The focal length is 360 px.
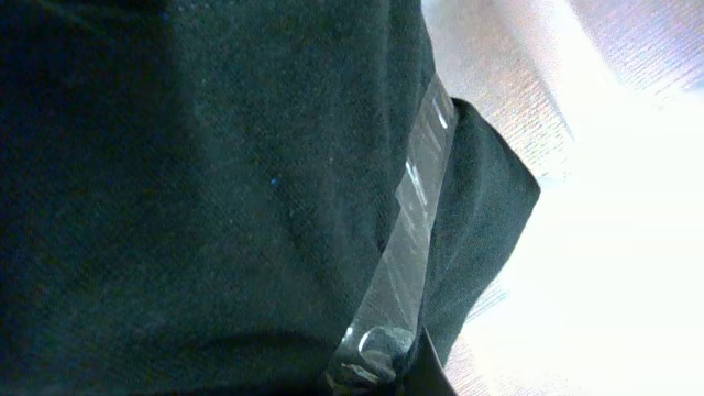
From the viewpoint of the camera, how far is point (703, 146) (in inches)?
8.14

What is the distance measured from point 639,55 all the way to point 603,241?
0.108 m

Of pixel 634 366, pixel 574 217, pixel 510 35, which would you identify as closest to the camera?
pixel 510 35

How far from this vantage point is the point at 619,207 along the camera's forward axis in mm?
213

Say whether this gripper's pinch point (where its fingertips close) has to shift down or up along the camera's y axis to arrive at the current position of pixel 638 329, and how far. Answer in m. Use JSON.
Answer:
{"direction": "down", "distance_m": 0.052}

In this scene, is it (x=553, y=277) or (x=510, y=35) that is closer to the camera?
(x=510, y=35)

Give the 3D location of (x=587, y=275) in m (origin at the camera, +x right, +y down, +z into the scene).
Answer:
(0.150, 0.049, 0.222)

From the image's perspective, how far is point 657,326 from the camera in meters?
0.231

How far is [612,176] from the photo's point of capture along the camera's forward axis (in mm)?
209

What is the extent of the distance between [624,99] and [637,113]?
1.2cm

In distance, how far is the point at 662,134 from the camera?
204 mm

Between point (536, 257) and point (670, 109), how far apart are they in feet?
0.368

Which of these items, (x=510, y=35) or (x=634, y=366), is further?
(x=634, y=366)

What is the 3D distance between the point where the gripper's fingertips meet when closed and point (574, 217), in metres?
0.182

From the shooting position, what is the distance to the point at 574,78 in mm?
197

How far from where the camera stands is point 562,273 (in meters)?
0.221

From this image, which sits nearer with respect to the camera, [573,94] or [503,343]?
[573,94]

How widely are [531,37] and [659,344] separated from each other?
0.217 metres

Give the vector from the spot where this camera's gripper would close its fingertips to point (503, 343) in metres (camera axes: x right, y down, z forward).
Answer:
(0.100, 0.061, 0.135)

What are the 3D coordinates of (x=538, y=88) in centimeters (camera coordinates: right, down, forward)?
(10.5, -6.0, 19.7)

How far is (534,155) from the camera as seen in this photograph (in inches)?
8.05

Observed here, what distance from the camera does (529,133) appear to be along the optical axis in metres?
0.202

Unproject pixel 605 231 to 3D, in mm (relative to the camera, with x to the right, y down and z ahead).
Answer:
(157, 21, 216)

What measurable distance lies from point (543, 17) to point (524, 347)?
0.653ft

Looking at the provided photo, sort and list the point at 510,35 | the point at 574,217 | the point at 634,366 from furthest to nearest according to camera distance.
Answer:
the point at 634,366 > the point at 574,217 > the point at 510,35

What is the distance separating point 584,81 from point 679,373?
0.684 feet
